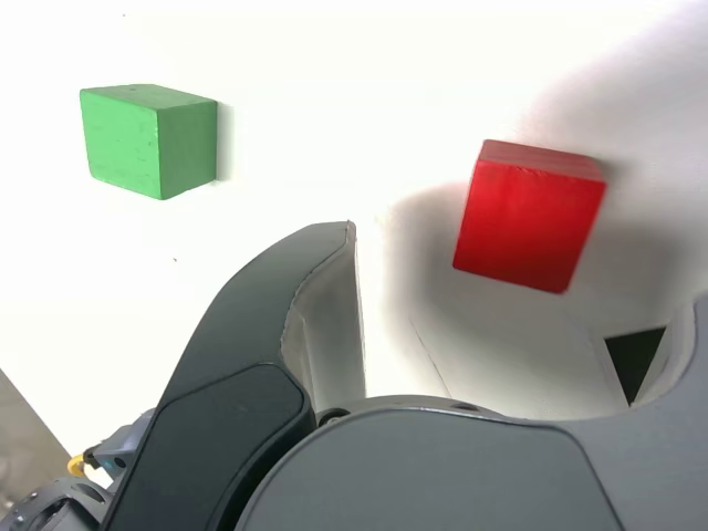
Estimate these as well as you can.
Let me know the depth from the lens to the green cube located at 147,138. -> Approximately 0.178 m.
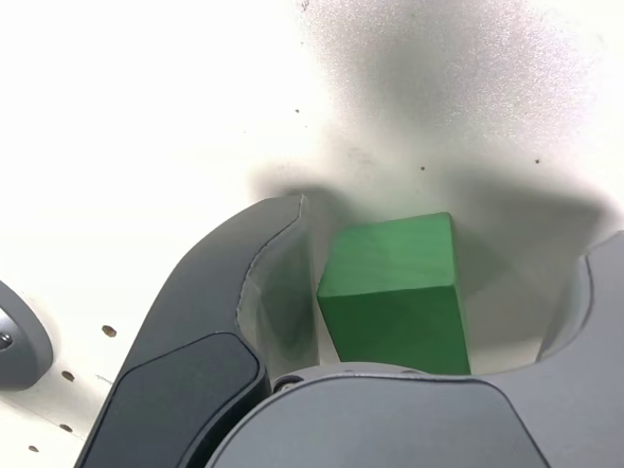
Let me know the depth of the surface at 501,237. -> Approximately 0.141 m.
